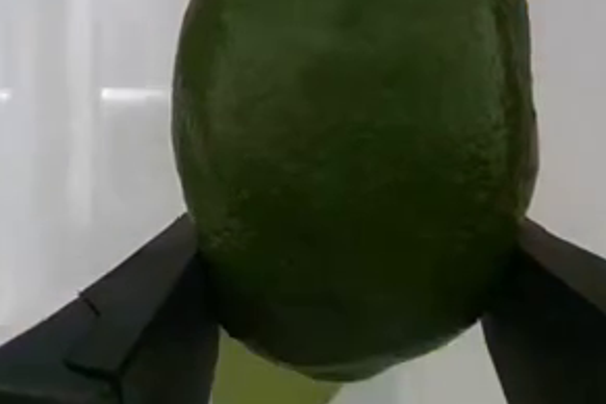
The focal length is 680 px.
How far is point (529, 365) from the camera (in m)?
0.084
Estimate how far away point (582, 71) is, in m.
0.279
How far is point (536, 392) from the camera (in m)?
0.083
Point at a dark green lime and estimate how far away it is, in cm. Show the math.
Location: (355, 111)
Edges: (175, 156), (531, 101)
Size in pixels = √((531 − 175)² + (156 − 101)²) = 360 px
True size ≈ 4.7 cm
Distance = focal length × true size ÷ size in pixels = 680 × 4.7 ÷ 360 = 8.9 cm
